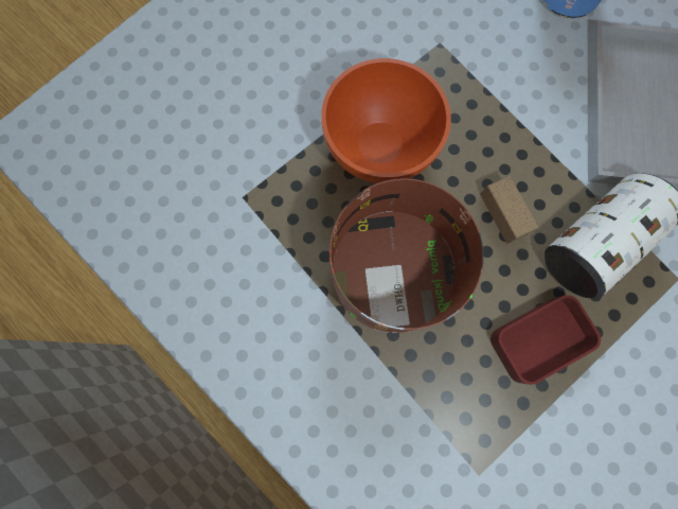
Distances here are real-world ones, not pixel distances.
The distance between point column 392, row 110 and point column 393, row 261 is 0.166 metres.
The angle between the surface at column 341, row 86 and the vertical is 9°.
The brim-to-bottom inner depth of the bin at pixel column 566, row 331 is 0.022 metres.
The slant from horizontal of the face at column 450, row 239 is 88°.
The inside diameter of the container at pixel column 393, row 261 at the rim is 0.128 metres.
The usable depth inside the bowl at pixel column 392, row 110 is 0.059 metres.
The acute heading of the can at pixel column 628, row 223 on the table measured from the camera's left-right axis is 40°.
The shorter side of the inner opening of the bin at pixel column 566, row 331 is 0.053 metres.
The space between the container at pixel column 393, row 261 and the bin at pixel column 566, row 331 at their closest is 0.053 metres.
